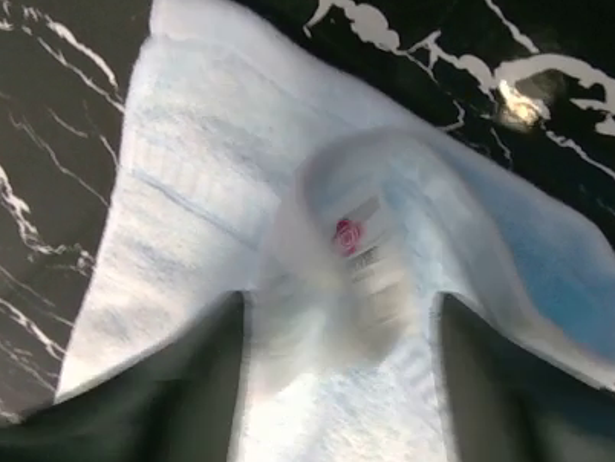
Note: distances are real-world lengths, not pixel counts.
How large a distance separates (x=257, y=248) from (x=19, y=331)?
10.21 inches

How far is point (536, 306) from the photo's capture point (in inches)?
5.77

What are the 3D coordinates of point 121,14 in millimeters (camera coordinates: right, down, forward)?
(-52, -61, 171)

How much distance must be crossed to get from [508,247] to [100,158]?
5.89 inches

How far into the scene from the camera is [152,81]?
0.569ft

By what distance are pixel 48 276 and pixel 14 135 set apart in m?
0.095

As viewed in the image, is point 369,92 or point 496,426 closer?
point 496,426

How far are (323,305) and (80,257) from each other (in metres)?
0.154

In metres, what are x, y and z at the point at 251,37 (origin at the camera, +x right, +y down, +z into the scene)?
(-0.014, -0.048, 0.151)

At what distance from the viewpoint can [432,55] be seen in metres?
0.134

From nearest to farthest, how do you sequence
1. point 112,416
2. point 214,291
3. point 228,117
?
point 112,416 → point 228,117 → point 214,291

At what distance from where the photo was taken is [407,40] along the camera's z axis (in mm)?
135

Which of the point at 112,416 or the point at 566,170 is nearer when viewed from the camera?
the point at 112,416

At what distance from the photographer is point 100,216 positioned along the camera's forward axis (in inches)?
9.81

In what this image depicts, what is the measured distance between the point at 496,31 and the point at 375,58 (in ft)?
0.098

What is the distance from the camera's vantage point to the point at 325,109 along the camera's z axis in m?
0.151

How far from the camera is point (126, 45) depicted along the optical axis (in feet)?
0.584

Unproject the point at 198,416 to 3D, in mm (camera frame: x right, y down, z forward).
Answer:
(-16, 28, 92)

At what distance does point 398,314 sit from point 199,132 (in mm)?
77

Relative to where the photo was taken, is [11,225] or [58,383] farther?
[58,383]

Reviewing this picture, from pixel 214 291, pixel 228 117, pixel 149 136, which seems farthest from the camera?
pixel 214 291

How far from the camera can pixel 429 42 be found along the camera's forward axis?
13.2 cm

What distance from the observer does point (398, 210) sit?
14.9 centimetres
